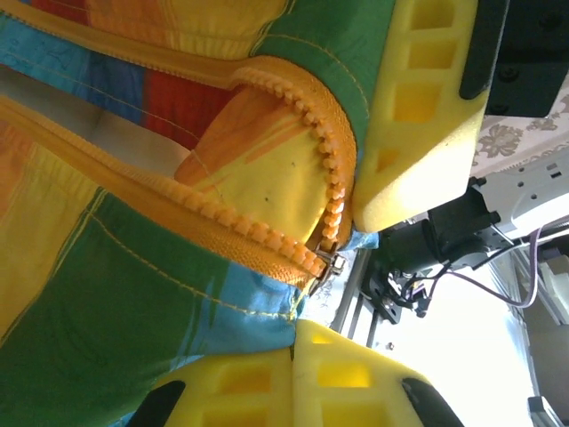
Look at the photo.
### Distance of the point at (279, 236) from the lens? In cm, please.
Estimated at 6.6 cm.

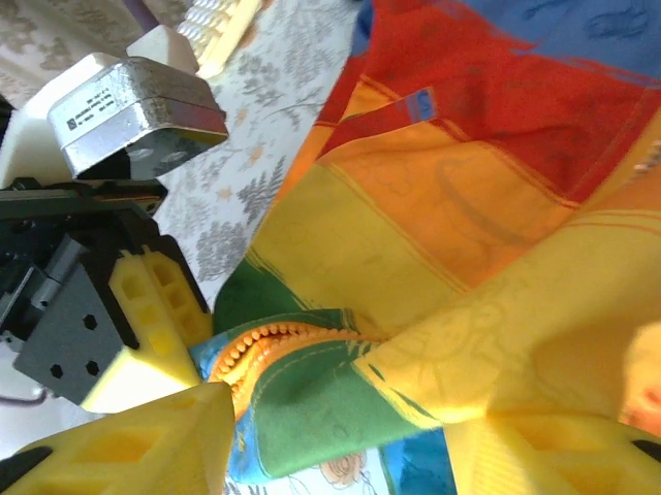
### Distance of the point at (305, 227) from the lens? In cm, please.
Estimated at 20.4 cm.

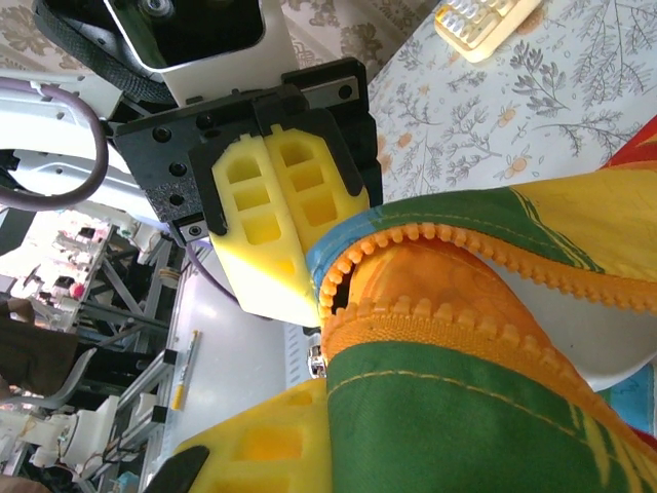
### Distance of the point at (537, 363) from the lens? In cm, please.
Estimated at 6.0 cm.

